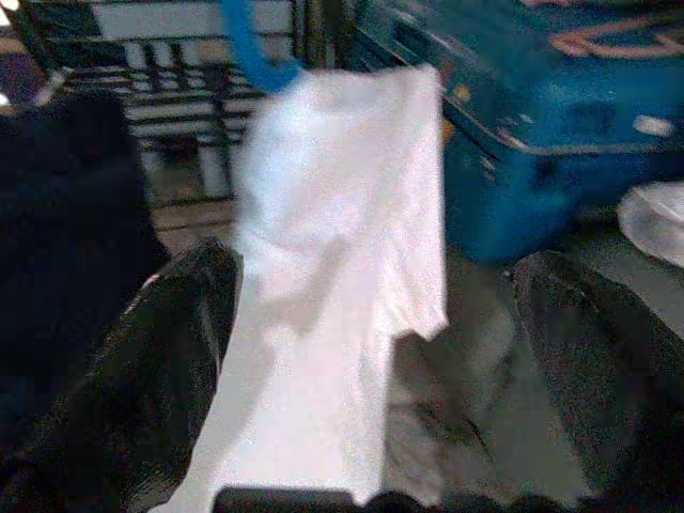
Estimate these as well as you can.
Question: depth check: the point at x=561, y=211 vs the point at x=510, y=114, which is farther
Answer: the point at x=561, y=211

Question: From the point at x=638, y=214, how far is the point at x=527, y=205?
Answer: 4.6 in

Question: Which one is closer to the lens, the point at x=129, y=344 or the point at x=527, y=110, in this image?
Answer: the point at x=129, y=344

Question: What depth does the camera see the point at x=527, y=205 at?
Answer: 21.5 in

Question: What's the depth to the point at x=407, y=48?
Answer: 26.3 in

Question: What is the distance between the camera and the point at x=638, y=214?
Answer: 18.9 in

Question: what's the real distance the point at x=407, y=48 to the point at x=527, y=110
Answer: 10.8 in

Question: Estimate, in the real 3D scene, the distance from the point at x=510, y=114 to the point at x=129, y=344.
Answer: 19.8 in

